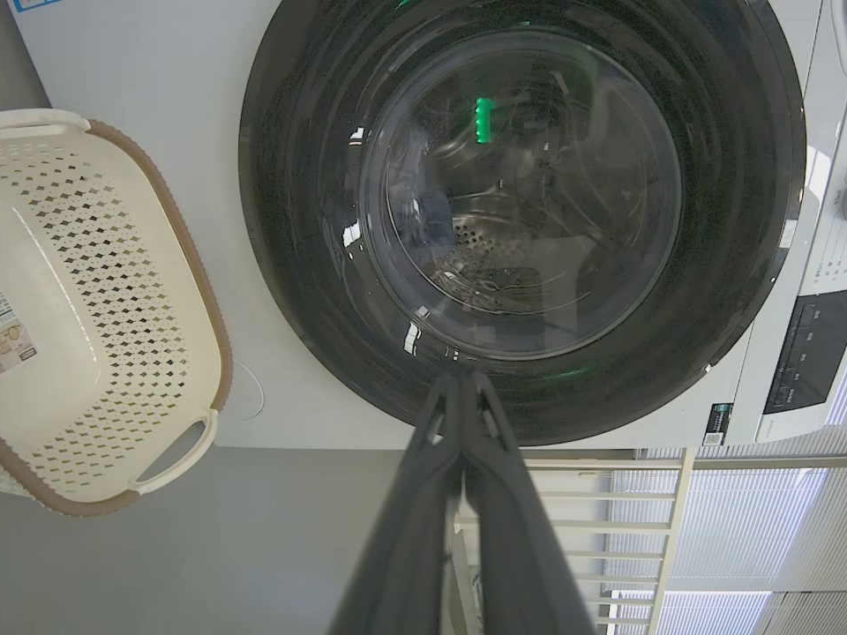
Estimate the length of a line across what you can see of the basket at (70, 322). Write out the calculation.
Actual span ≈ 29.1 cm
Endpoints: (70, 113), (70, 514)
Apparent span = 514 − 113 = 401 px
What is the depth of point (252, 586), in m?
0.70
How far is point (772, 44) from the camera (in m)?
0.28
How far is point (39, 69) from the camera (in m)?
0.38
